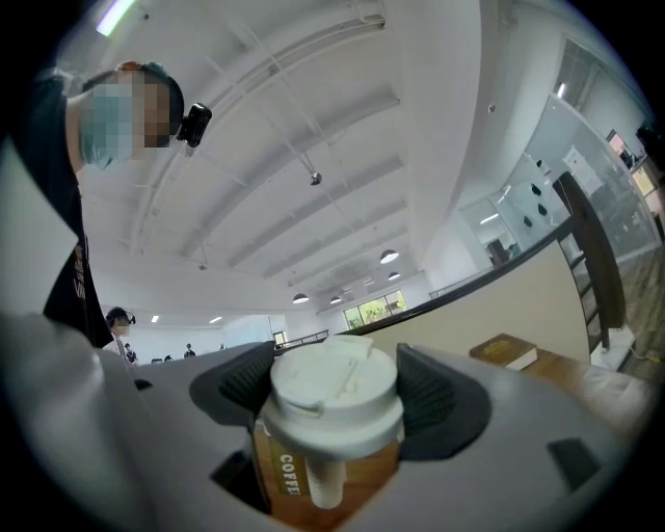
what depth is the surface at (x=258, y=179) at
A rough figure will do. about 2.3m
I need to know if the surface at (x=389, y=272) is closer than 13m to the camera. yes
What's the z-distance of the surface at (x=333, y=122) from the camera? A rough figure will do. about 1.9m
